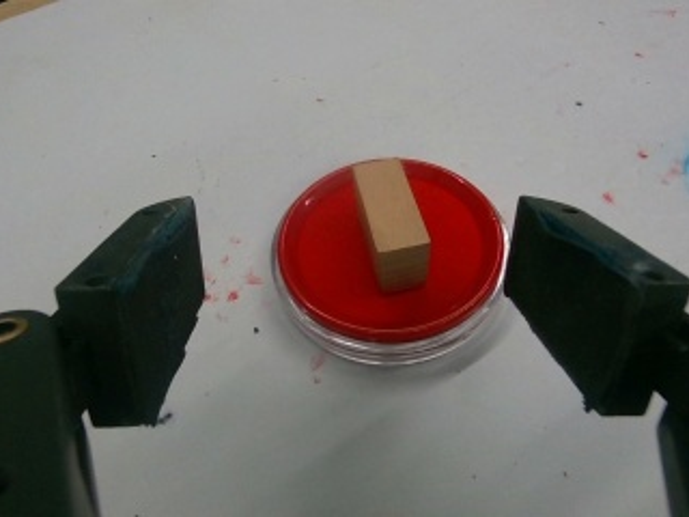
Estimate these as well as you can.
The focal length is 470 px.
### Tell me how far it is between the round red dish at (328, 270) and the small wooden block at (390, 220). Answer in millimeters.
31 mm.

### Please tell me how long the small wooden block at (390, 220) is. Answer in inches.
1.6 in.

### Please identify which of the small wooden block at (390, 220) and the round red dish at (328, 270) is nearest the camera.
The small wooden block.

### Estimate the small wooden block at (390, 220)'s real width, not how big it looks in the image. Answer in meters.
0.016 m.

